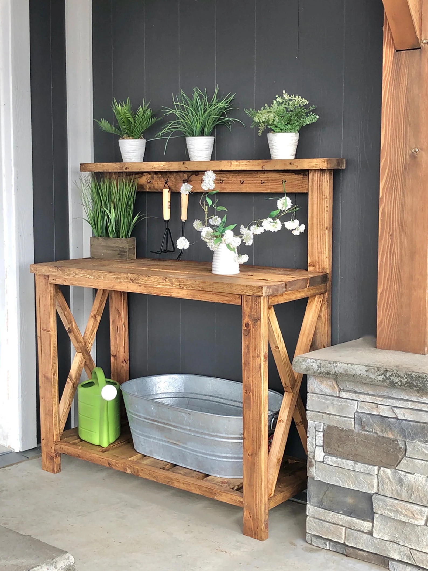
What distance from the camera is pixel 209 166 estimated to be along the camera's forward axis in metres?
3.05

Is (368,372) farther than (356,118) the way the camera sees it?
No

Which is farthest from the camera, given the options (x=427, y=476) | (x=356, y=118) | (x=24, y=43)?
(x=24, y=43)

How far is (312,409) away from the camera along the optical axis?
252cm

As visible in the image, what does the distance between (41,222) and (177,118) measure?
2.97 feet

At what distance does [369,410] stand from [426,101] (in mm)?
1112

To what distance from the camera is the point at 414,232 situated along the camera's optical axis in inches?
97.3

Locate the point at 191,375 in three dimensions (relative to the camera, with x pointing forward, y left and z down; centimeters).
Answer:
(337, 11, 44)

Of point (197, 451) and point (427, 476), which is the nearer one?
point (427, 476)

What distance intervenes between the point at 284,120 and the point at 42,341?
61.9 inches

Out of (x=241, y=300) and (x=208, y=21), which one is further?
(x=208, y=21)

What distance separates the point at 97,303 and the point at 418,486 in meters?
1.91

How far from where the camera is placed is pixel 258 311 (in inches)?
98.6

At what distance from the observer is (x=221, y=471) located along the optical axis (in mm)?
2861

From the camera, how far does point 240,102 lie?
3.13m

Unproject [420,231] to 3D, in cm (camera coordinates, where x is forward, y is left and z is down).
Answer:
(246, -75, -20)

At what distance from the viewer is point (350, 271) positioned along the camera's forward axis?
2873 mm

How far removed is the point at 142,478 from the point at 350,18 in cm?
226

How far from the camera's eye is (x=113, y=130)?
11.4 feet

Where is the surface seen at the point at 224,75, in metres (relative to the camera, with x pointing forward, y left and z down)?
(3.18, -0.05, -0.98)

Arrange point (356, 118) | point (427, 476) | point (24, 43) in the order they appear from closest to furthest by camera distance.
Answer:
point (427, 476) → point (356, 118) → point (24, 43)

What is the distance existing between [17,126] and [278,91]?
1.34 metres

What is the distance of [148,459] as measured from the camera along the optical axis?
3.11 metres
